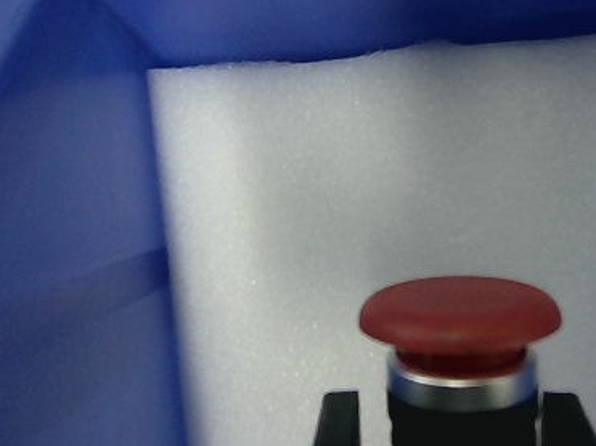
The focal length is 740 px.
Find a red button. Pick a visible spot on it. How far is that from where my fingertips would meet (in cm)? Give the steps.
Where the fingertips would meet: at (460, 435), depth: about 16.0 cm
Red button: at (450, 326), depth: about 14.1 cm
Ahead = object depth - fingertip depth = 14.1 - 16.0 = -1.9 cm
Right of the fingertips: about -0.3 cm
Down from the fingertips: about -2.8 cm
Distance = sqrt(ahead^2 + right^2 + down^2) = sqrt((-1.9)^2 + (-0.3)^2 + (-2.8)^2) = 3.4 cm
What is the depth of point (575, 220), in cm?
21.5
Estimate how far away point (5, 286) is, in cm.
14.4
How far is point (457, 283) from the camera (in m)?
0.164
